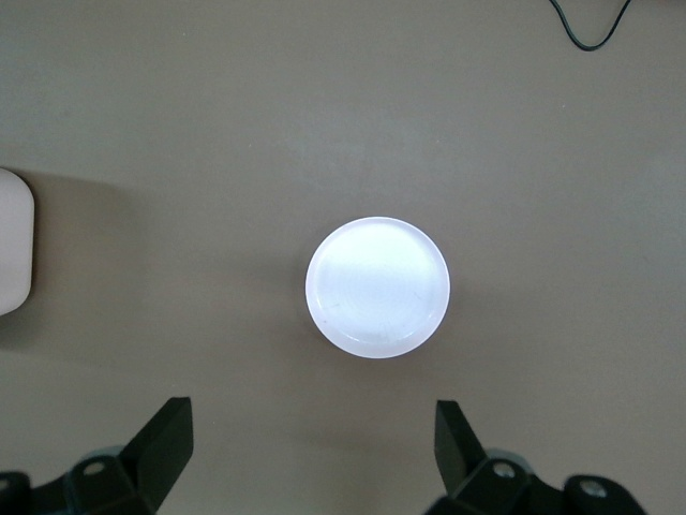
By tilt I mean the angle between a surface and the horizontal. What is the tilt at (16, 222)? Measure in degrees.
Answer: 82 degrees
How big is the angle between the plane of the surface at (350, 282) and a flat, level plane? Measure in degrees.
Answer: 1 degree
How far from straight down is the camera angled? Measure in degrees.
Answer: 7 degrees
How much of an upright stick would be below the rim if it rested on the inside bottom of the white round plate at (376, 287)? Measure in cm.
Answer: 1.2 cm
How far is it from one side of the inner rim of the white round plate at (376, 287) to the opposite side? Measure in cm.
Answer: 17.2 cm
